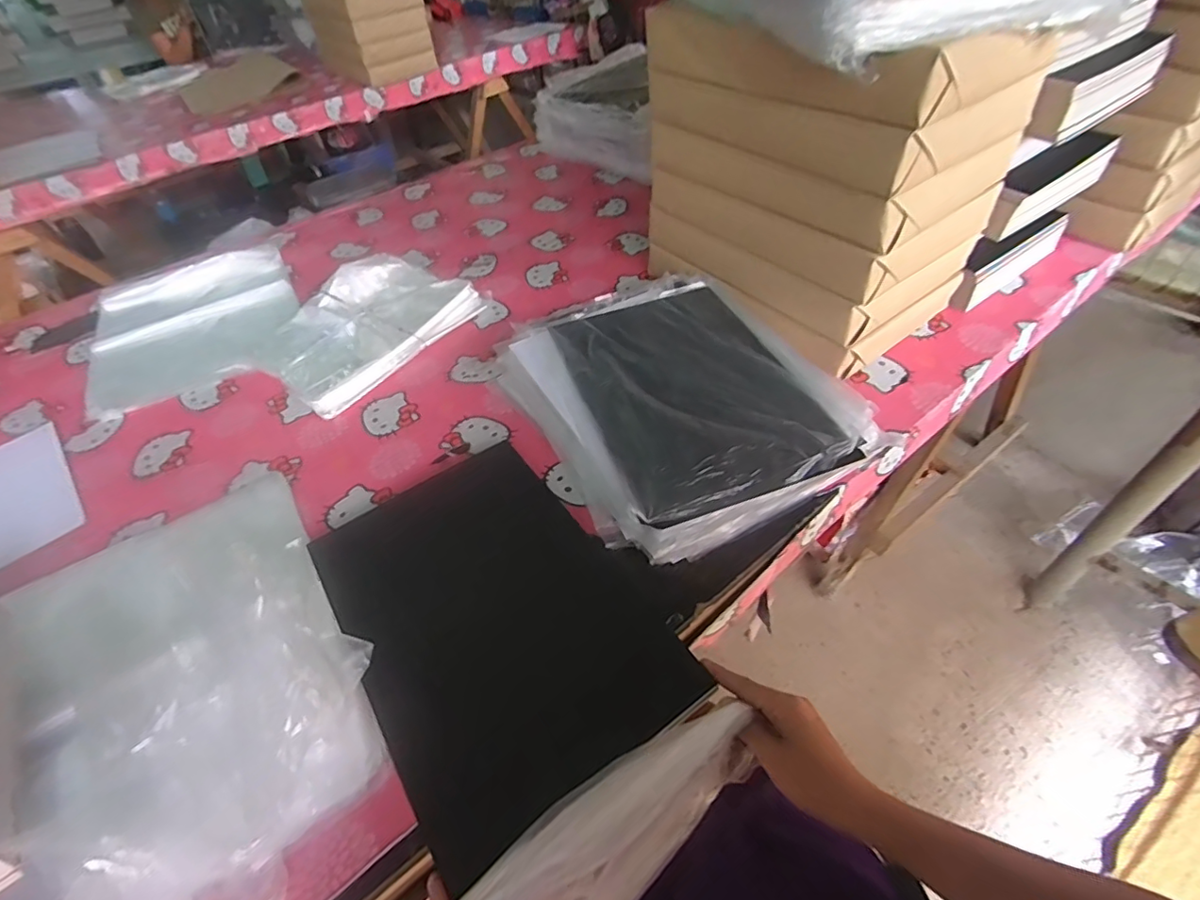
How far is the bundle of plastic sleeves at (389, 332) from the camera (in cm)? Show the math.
Opposite edges: (299, 402), (468, 281)
True size ~ 32.8 cm
Size in pixels = sqrt((468 - 299)**2 + (402 - 281)**2) = 208 px
Focal length ~ 560 px
Depth = focal length * true size / size in pixels = 560 * 32.8 / 208 = 88.3 cm
